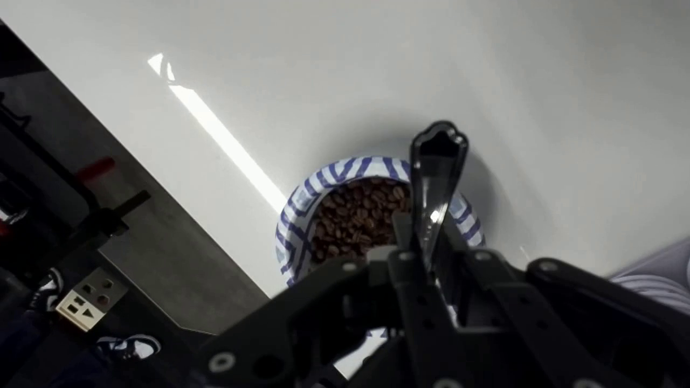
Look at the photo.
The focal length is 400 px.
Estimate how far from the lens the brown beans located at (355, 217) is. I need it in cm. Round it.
about 29 centimetres
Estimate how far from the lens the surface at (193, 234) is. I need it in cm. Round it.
about 139 centimetres
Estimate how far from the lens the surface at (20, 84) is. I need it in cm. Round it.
about 126 centimetres
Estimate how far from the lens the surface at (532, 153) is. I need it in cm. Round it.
about 27 centimetres
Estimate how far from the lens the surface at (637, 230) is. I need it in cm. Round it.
about 29 centimetres
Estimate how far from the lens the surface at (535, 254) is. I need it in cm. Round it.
about 30 centimetres
